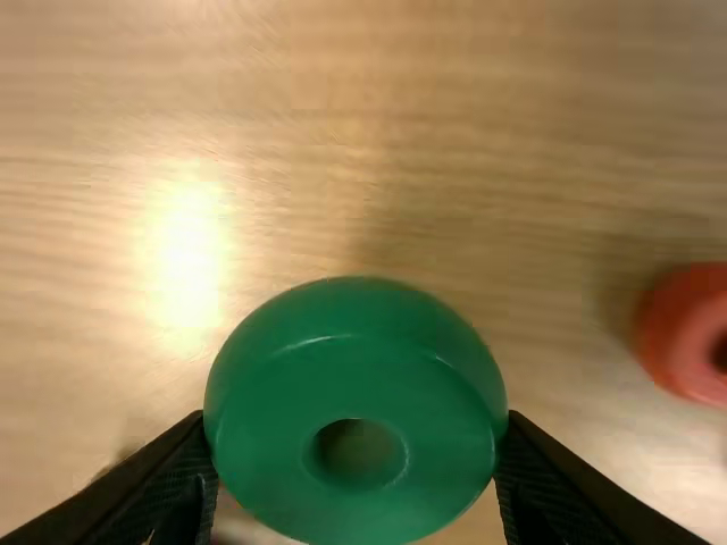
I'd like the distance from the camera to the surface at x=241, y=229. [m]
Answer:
Depth: 0.140 metres.
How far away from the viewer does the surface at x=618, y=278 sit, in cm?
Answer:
Maybe 13.9 centimetres.
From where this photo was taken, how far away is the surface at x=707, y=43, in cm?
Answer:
11.8 centimetres or so.
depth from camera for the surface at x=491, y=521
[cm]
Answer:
Around 17.1 centimetres.
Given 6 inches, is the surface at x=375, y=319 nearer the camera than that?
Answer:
yep
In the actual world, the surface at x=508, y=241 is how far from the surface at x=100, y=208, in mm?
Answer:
Looks like 129 millimetres.
